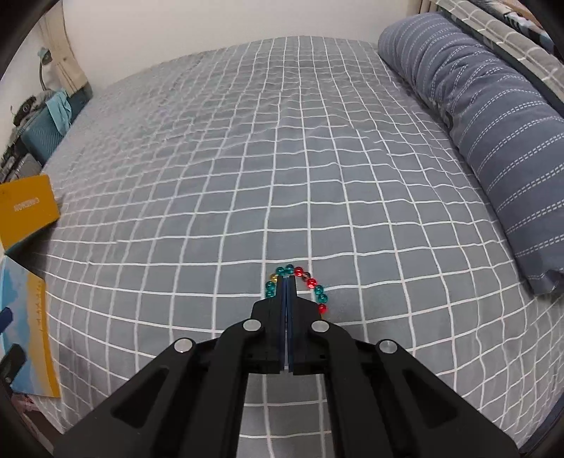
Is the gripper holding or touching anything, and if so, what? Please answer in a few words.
Possibly the beaded loop; contact is unclear

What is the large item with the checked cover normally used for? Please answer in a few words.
Sleeping or resting

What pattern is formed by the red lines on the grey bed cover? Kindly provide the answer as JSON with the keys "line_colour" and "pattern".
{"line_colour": "white, not red", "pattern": "checked grid"}

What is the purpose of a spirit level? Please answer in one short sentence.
A spirit level shows whether a surface is horizontal or vertical.

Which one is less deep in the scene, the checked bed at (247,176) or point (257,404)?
point (257,404)

